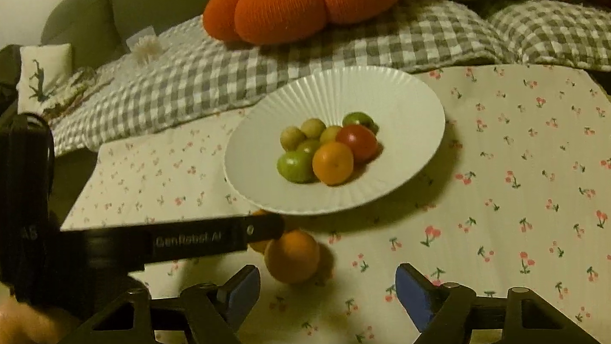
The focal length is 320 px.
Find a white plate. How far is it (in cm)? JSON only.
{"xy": [407, 112], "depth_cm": 29.7}
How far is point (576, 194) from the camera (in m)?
0.212
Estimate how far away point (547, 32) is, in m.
0.321
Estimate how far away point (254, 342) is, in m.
0.210
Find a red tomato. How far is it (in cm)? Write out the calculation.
Pixel: (357, 137)
Opposite edges: (344, 126), (372, 157)
Size in the image = √((372 - 344)² + (157 - 126)²) = 42 px
True size ≈ 3.8 cm
Distance = focal length · true size / size in the image = 320 · 3.8 / 42 = 29.0 cm
